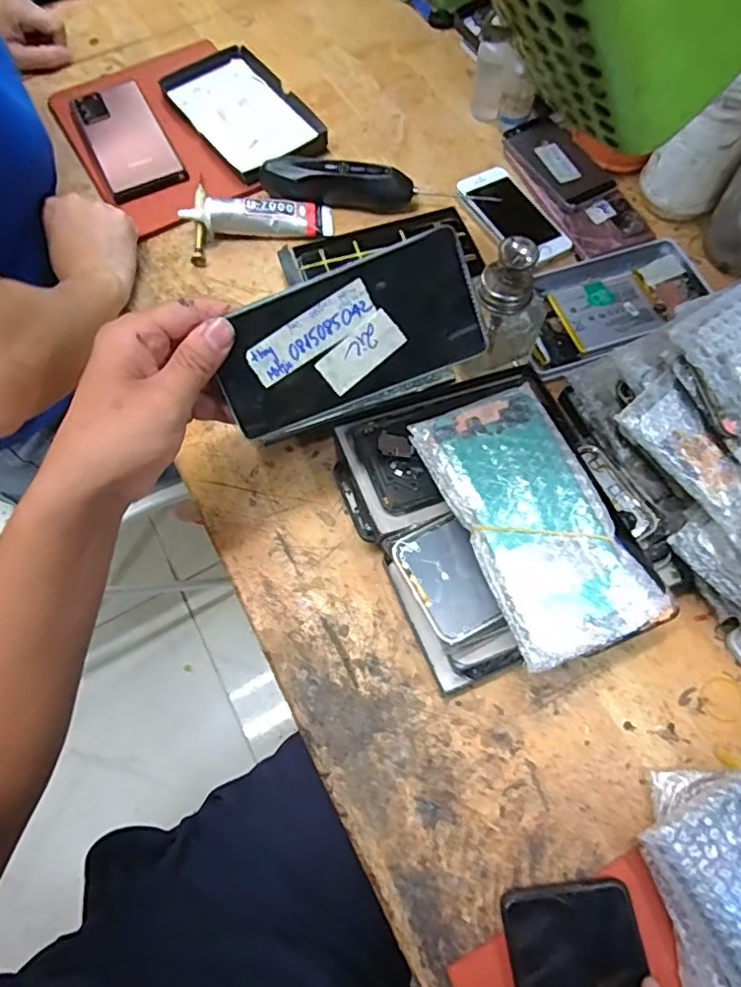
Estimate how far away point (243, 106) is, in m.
0.592
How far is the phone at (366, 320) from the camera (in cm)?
32.6
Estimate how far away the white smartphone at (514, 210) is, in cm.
54.5
